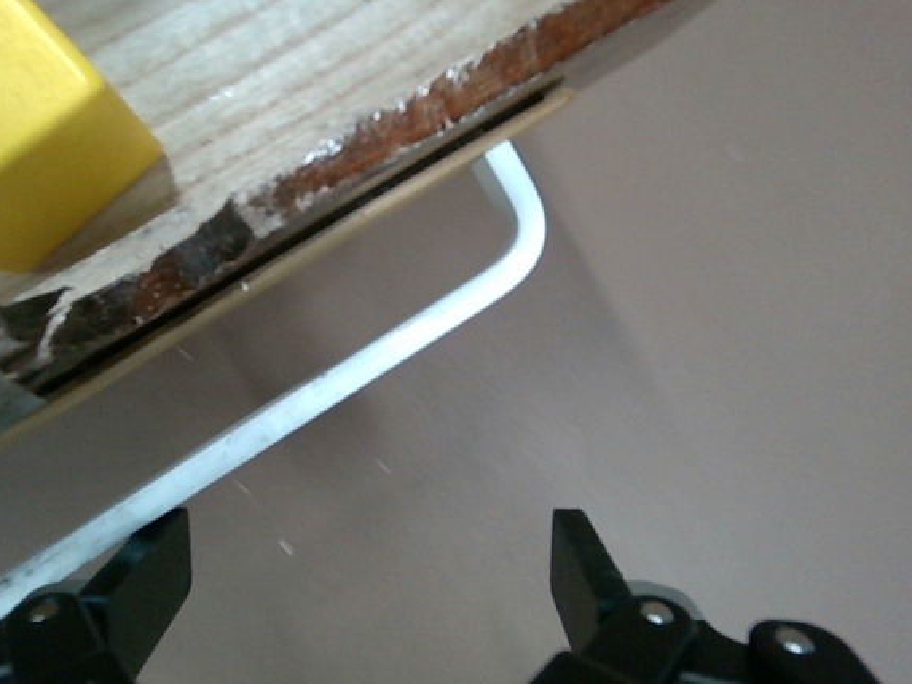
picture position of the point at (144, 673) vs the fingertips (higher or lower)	lower
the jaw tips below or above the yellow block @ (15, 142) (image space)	below
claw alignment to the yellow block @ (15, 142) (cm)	left by 5.4 and up by 9.5
